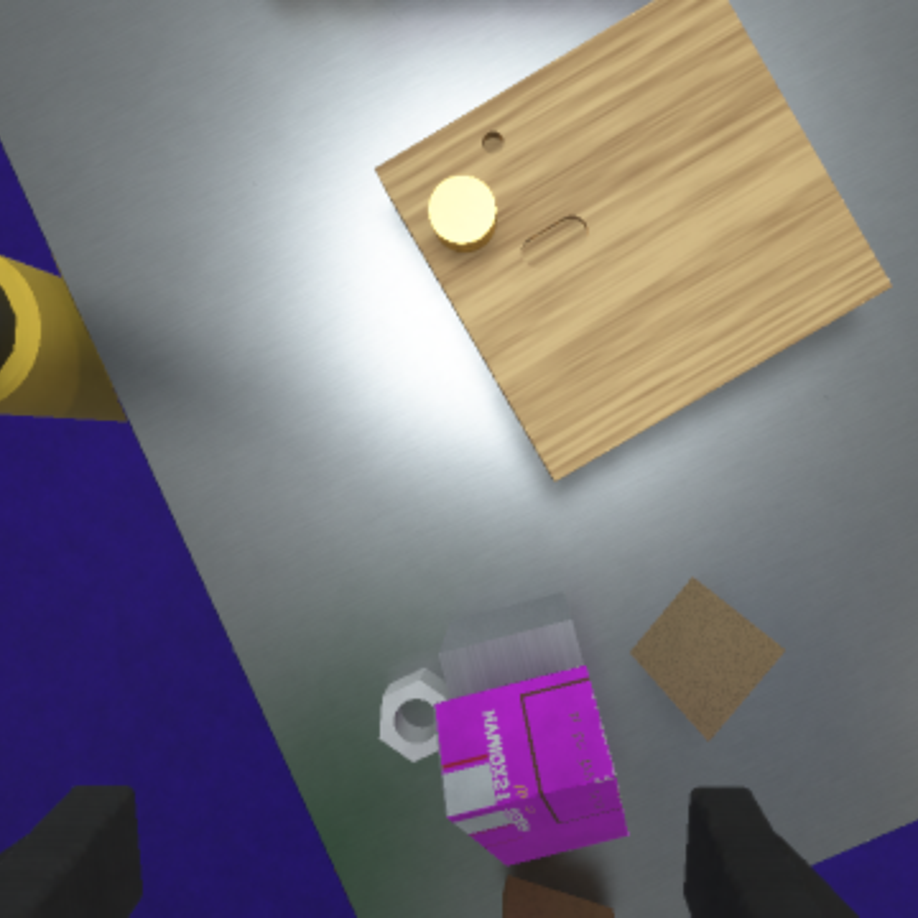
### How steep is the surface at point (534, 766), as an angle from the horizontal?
41 degrees

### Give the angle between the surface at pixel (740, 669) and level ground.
63 degrees

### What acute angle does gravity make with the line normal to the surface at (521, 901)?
90 degrees

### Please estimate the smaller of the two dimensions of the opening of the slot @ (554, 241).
16mm

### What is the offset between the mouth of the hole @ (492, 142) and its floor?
7mm

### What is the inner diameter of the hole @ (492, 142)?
11mm

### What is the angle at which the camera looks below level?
85 degrees

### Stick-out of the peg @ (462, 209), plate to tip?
16mm

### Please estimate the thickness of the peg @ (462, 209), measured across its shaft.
32mm

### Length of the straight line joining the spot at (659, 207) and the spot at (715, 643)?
219mm

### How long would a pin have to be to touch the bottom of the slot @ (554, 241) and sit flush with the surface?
5mm

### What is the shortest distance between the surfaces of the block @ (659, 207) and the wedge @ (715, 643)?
87mm

